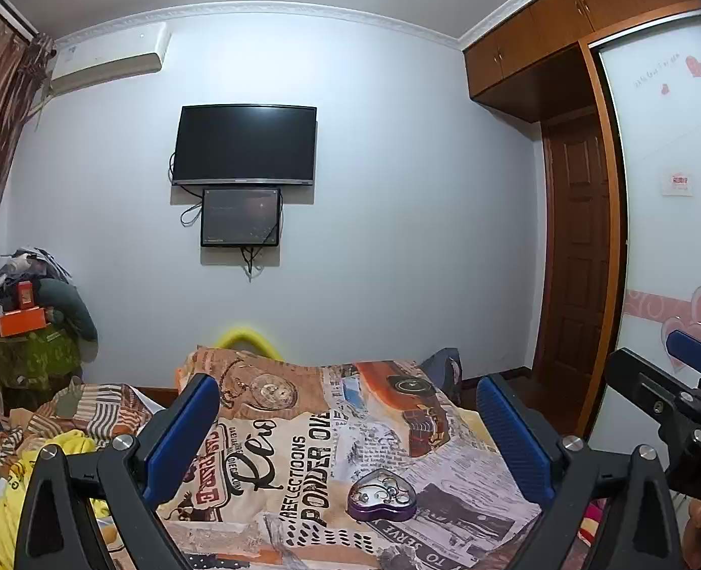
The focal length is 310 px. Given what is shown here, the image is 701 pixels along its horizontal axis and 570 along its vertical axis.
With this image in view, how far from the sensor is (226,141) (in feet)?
4.431

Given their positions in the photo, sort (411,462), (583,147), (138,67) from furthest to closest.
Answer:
1. (583,147)
2. (138,67)
3. (411,462)

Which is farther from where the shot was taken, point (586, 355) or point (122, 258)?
point (586, 355)

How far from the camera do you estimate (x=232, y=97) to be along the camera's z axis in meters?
1.382

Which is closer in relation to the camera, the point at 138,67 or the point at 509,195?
the point at 138,67

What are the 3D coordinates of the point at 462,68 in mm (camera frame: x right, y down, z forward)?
(804, -1556, 1729)

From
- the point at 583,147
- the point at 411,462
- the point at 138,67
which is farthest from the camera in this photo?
the point at 583,147

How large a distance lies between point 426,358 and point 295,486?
5.207 ft

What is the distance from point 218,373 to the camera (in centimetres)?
76.5

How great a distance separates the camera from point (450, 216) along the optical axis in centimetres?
181.5

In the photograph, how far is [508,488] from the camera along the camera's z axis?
389 millimetres

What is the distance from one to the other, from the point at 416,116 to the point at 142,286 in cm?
185.3

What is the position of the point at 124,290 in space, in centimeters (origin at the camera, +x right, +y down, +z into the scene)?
(-120.3, 2.7, 134.2)

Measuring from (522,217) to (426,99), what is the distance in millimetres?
1086

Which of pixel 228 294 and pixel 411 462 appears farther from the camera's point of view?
pixel 228 294

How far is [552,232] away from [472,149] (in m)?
0.854

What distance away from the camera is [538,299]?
2061mm

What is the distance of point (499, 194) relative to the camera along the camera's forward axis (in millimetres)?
1911

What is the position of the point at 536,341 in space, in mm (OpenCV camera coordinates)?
(1438, 432, 2074)

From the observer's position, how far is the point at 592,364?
151.9 centimetres

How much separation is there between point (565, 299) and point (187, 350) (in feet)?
7.939

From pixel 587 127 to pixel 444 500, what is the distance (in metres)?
2.306

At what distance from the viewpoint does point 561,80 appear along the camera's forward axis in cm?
119.3
